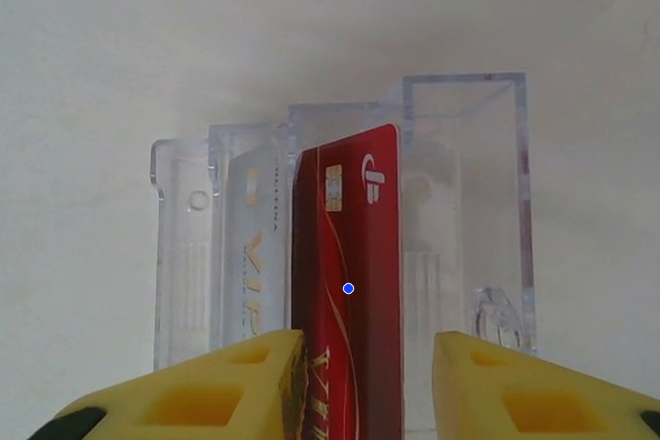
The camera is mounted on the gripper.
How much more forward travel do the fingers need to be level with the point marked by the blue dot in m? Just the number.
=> 0.020
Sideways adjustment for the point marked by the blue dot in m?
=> 0.005 left
